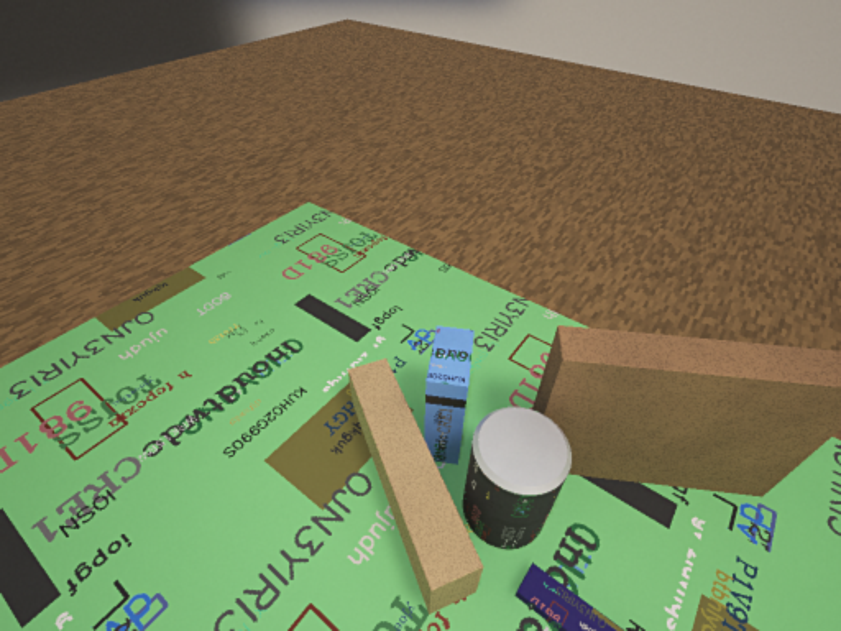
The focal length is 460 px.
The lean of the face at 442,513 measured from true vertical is 90°.
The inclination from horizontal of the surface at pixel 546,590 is 0°.
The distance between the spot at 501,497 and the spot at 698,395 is 7 inches.
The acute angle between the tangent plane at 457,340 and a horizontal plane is 0°.
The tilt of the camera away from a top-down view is 47°.
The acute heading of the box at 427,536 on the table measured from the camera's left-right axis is 68°.
